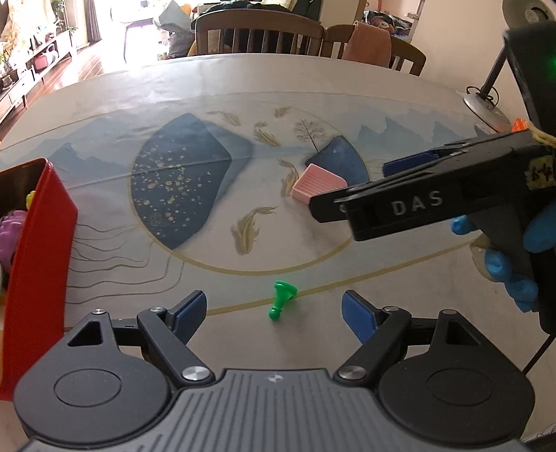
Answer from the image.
In this photo, of the spot at pixel (72, 139) and the printed tablecloth seen at (349, 82), the more distant one is the printed tablecloth seen at (349, 82).
The distance of the printed tablecloth seen at (349, 82) from the spot at pixel (358, 88) is about two centimetres.
The range from the camera to the spot at pixel (278, 235) is twenty-one centimetres.
